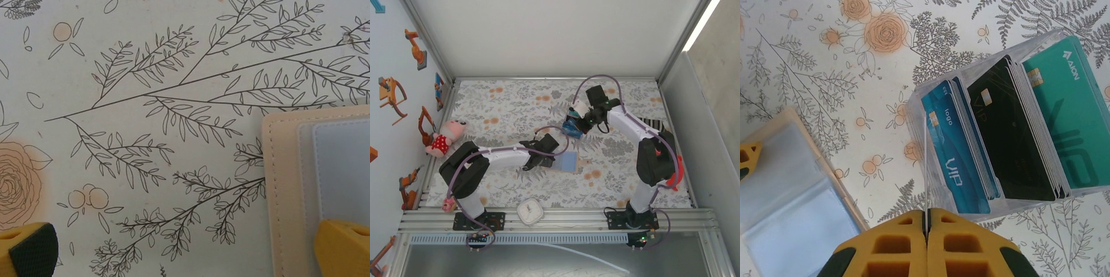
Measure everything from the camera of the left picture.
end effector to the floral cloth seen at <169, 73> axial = 4.4 centimeters
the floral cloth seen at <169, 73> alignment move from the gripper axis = Left 0.7 centimeters and up 4.6 centimeters
